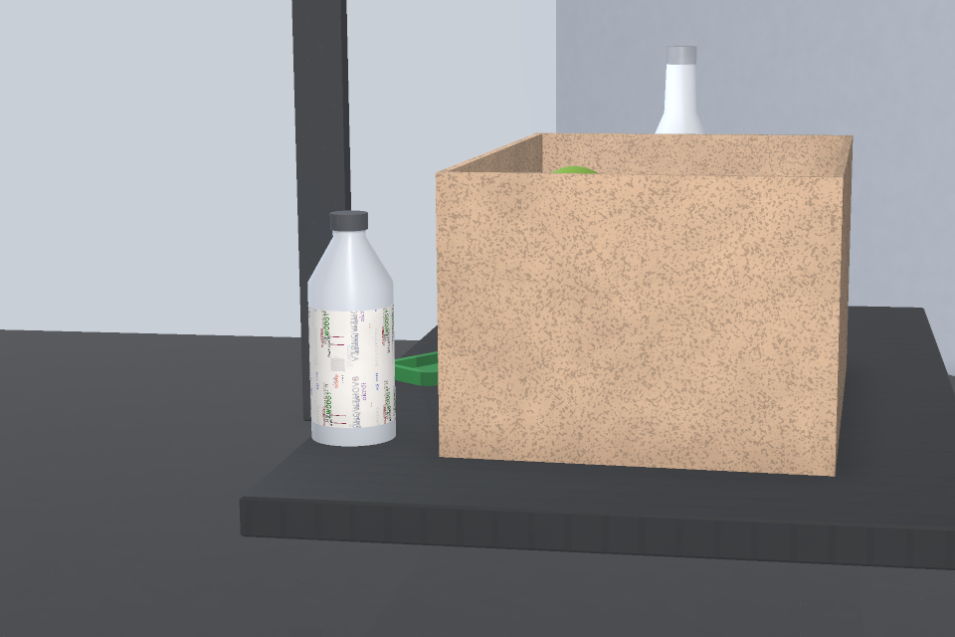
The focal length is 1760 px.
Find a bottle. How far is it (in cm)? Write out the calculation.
Pixel: (351, 339)
Edge pixels: (348, 211), (354, 445)
Size in the image = sqrt((354 - 348)**2 + (445 - 211)**2) = 234 px
Actual size ~ 18.5 cm
Distance = focal length * actual size / size in the image = 1760 * 18.5 / 234 = 139.1 cm
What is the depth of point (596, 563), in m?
3.78
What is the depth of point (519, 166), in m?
1.60
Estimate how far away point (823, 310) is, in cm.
127.6
